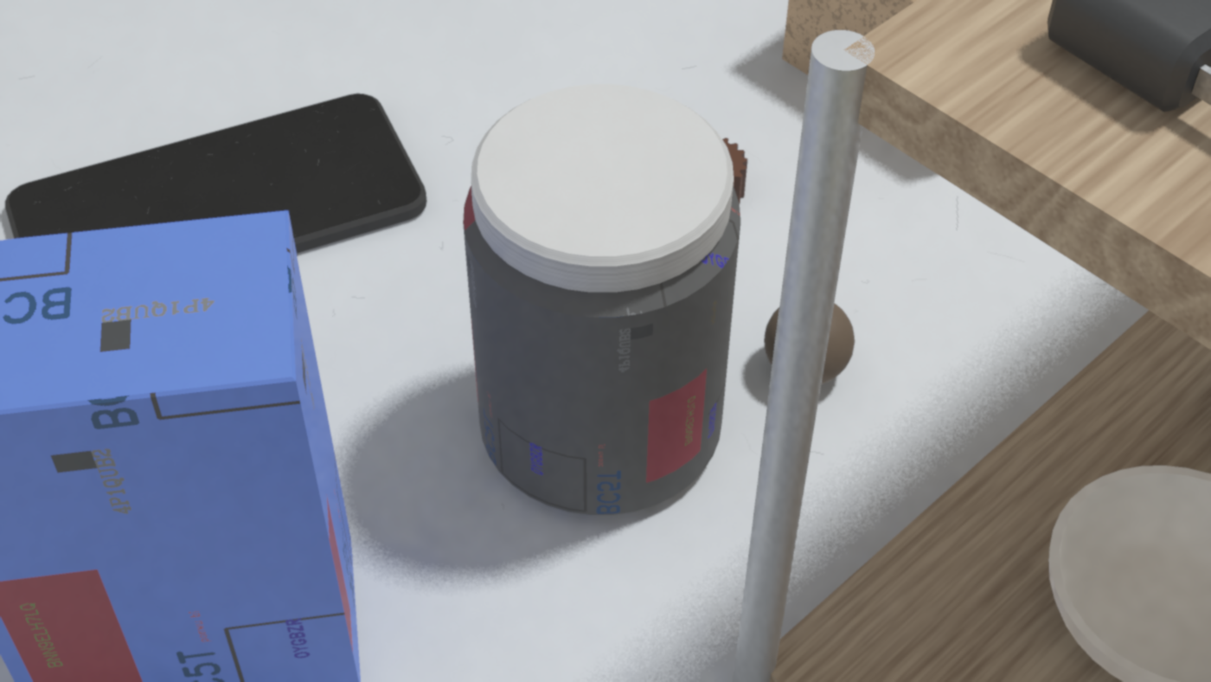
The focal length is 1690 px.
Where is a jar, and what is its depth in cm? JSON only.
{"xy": [601, 295], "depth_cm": 49.3}
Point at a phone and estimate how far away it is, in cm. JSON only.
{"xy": [241, 172], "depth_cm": 67.3}
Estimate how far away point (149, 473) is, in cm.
43.1
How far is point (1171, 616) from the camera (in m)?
0.529
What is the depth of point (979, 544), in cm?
55.1
